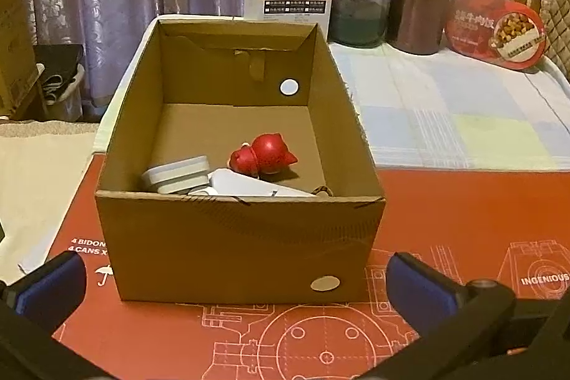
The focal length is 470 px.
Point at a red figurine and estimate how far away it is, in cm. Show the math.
Pixel: (267, 155)
Endpoints: (237, 172), (285, 144)
Apparent span = sqrt((285 - 237)^2 + (172 - 144)^2) = 56 px
True span ≈ 6.3 cm
Distance from the camera = focal length * true span / apparent span = 470 * 6.3 / 56 = 52.9 cm
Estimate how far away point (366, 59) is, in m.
0.800
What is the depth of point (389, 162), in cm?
57.1
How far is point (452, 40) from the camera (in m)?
0.831
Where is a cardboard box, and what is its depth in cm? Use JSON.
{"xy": [205, 85], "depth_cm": 64.3}
